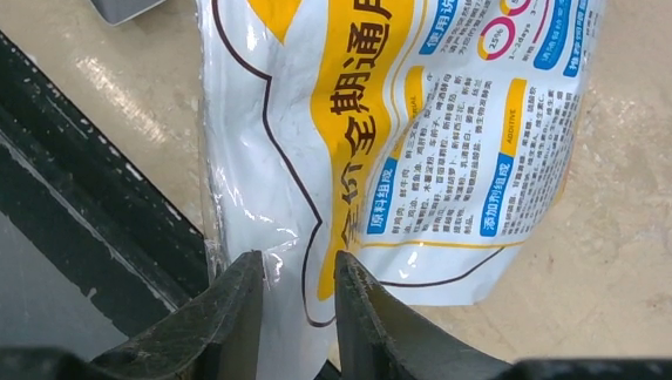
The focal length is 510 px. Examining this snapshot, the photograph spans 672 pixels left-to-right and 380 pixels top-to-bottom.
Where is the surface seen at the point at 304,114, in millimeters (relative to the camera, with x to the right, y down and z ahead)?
(-11, -24, 165)

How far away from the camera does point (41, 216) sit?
413mm

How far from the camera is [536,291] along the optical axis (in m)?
0.42

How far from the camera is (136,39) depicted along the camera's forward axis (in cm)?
39.7

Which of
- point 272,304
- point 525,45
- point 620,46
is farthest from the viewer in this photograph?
point 620,46

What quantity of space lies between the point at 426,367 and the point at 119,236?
1.305ft

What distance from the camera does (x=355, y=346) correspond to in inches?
3.47

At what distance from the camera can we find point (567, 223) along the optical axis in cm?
41.2

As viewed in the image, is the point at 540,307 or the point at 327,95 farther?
the point at 540,307

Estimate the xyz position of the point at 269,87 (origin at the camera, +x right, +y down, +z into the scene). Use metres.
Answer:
(-0.021, -0.031, 0.154)

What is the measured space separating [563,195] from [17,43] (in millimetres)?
456

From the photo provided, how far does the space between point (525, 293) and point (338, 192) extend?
0.30m

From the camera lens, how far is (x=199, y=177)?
41.2 cm

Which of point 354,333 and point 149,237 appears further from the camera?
point 149,237

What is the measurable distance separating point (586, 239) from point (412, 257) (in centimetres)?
23.2

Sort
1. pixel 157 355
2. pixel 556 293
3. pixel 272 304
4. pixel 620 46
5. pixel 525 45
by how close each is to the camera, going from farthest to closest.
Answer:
pixel 556 293, pixel 620 46, pixel 525 45, pixel 272 304, pixel 157 355

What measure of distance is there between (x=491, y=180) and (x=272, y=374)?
5.54 inches

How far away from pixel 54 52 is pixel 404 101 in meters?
0.33

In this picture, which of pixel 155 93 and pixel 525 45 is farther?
pixel 155 93

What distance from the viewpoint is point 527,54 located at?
0.761 feet

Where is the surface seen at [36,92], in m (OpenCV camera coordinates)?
(-0.247, -0.081, 0.403)

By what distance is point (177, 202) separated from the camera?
41.6 centimetres

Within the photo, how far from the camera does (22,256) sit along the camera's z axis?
0.42m
